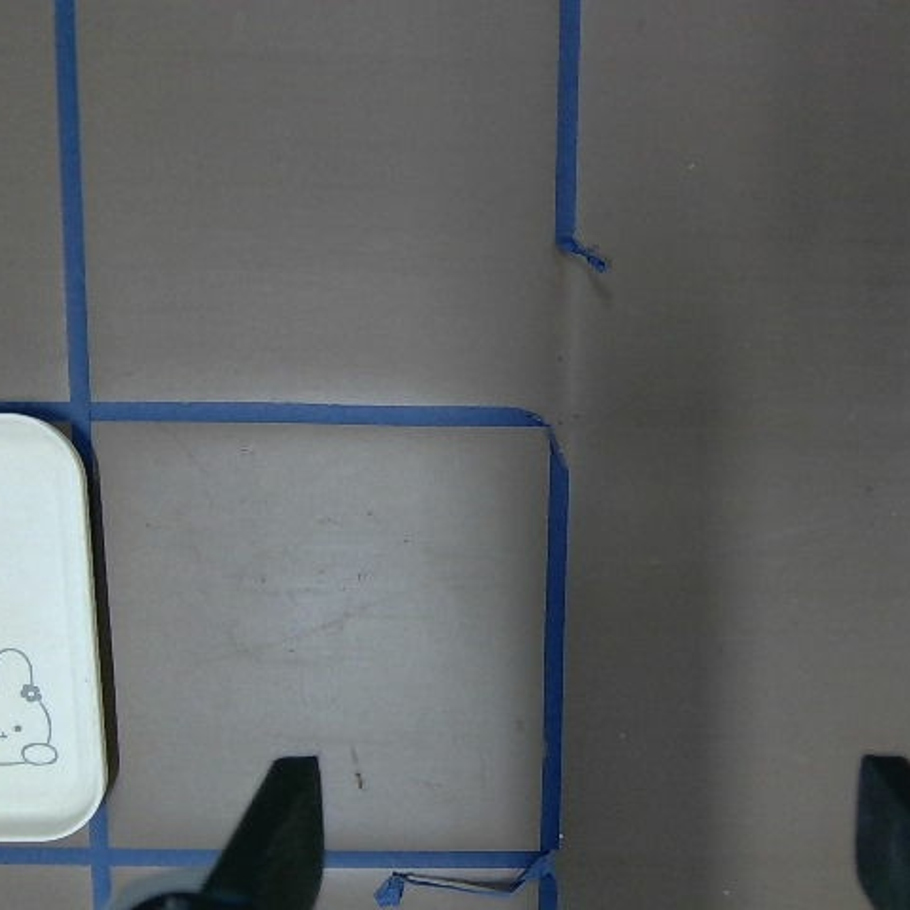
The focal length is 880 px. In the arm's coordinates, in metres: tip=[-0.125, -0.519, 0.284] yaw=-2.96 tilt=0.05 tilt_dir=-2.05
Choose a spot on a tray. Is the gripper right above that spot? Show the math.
Tray: at (6, 569)
Where the gripper would land: (542, 527)
Error right in the image ≈ -0.272 m
Error up in the image ≈ -0.016 m
Image right, in the arm's axes = (cos(yaw), sin(yaw)) = (cos(-2.96), sin(-2.96)) = (-0.984, -0.181)
Image up, in the arm's axes = (-sin(yaw), cos(yaw)) = (0.181, -0.984)
Move = error right × image right + error up × image up = -0.272 × (-0.984, -0.181) + (-0.016) × (0.181, -0.984) = (0.265, 0.065) m
Target = tip + move = (-0.125, -0.519) + (0.265, 0.065) = (0.140, -0.454) m
Distance to move = √(0.265² + 0.065²) = 0.273 m
Lined up (within 0.02 m)? 0.273 ≥ 0.02, so no
